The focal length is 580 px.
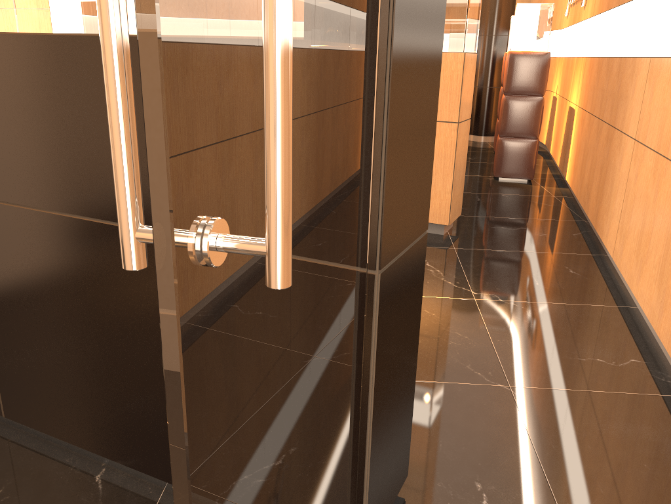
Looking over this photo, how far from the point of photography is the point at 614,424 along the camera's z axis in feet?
7.90

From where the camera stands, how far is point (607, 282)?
394cm

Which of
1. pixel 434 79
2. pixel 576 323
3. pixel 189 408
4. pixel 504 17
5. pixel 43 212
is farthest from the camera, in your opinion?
pixel 504 17

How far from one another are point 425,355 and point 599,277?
1805 mm

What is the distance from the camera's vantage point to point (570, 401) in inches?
101

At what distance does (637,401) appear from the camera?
2.57 meters

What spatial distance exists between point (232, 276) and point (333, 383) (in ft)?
1.94

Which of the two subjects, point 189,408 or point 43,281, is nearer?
point 189,408

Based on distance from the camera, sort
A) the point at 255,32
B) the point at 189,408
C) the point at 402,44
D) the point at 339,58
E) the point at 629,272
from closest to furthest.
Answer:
the point at 189,408 < the point at 255,32 < the point at 339,58 < the point at 402,44 < the point at 629,272

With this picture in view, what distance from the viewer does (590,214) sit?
199 inches

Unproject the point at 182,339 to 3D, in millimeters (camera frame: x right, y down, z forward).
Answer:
(-134, 76, 507)

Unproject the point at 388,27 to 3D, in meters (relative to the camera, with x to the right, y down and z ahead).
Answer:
(0.11, -0.46, 1.20)

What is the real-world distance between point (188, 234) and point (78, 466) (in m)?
1.93

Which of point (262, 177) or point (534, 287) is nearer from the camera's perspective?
point (262, 177)

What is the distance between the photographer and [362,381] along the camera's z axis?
1479 millimetres

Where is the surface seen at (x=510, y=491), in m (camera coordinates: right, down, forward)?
(0.61, 0.83, 2.02)

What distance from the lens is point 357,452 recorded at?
1.52m

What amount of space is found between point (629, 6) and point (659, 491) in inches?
150

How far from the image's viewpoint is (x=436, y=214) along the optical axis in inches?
189

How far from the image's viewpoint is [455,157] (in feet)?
15.1

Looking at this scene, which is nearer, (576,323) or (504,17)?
(576,323)

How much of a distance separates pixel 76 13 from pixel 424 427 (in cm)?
188

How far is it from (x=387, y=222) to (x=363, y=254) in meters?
0.12
